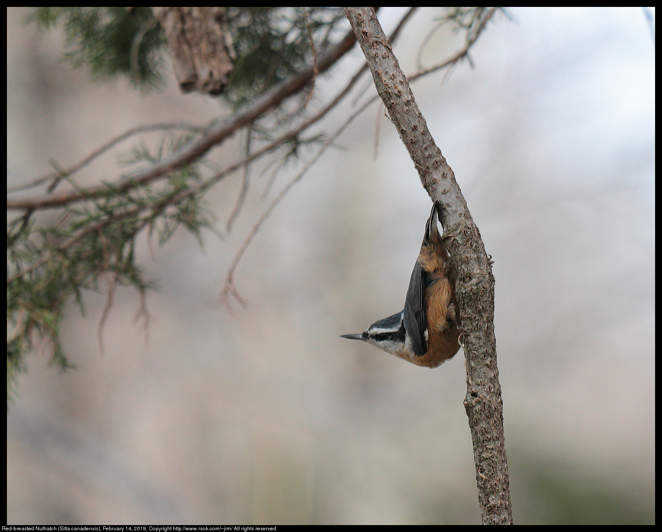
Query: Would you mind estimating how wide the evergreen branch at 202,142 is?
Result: roughly 10 millimetres
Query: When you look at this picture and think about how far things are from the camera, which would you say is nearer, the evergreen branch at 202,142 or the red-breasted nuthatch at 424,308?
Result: the red-breasted nuthatch
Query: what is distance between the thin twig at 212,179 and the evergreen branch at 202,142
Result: roughly 37 millimetres
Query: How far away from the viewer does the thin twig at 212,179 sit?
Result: roughly 354 millimetres
